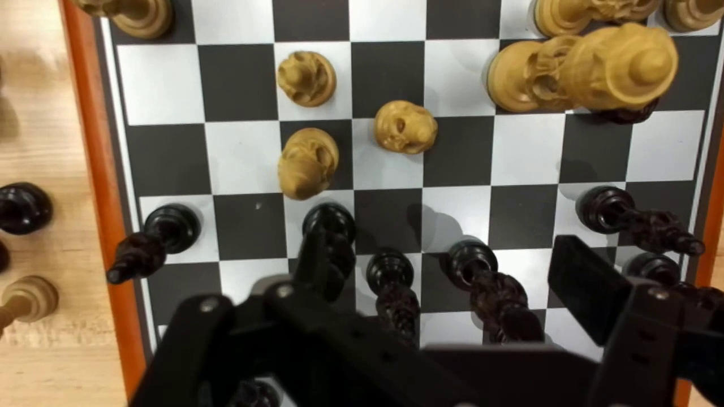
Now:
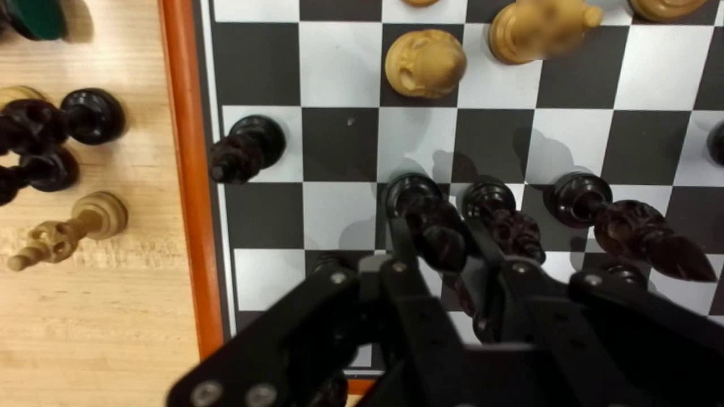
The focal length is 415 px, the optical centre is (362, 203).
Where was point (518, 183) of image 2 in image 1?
[415, 253]
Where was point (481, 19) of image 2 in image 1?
[366, 115]
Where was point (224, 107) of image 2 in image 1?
[141, 199]
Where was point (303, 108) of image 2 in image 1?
[214, 196]
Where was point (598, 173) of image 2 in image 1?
[486, 240]
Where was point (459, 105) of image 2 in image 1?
[355, 187]
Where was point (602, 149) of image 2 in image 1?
[486, 220]
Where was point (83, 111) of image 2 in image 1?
[9, 206]
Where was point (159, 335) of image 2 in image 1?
out of view
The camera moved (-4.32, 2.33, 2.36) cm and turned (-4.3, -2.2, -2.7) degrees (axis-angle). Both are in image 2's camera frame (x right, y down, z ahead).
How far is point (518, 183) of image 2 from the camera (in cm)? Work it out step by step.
In image 1: (415, 253)
Lens distortion: small
Corrected for the turn = (415, 253) rotated by (4.3, 2.2, 2.7) degrees = (429, 225)
Disparity in x = 429 - 518 = -89 px
Pixels from centre = 429 - 362 = 67 px
Depth = (focal length * move right - pixels from centre * move ahead) / disparity = (415 * (-4.32) - 67 * 2.36) / (-89) = (-1792.8 - 158.12) / (-89) = -1950.92 / (-89) = 21.9 cm
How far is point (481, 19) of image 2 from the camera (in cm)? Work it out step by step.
In image 1: (366, 115)
Lens distortion: small
Corrected for the turn = (366, 115) rotated by (4.3, 2.2, 2.7) degrees = (387, 82)
Disparity in x = 387 - 481 = -94 px
Pixels from centre = 387 - 362 = 25 px
Depth = (focal length * move right - pixels from centre * move ahead) / disparity = (415 * (-4.32) - 25 * 2.36) / (-94) = (-1792.8 - 59) / (-94) = -1851.8 / (-94) = 19.7 cm
